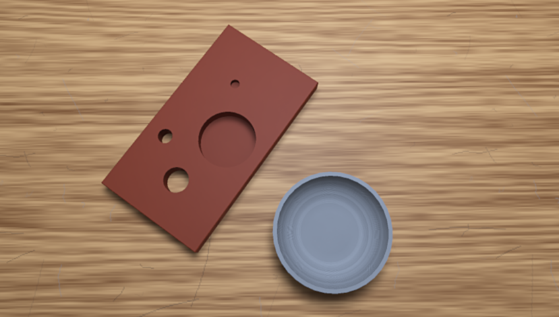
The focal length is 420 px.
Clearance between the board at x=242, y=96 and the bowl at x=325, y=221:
3.2 centimetres
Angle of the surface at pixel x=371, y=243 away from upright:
50 degrees
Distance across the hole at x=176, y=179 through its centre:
2.0 centimetres
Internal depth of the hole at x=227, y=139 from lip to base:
1.1 centimetres
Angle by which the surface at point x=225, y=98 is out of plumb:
90 degrees
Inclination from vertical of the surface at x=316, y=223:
90 degrees
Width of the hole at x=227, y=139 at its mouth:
4.6 centimetres
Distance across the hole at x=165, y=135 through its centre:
1.2 centimetres
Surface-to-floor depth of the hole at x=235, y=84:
0.5 centimetres
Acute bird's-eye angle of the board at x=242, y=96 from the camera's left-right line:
55 degrees
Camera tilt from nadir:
13 degrees
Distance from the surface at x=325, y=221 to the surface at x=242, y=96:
12.0 centimetres
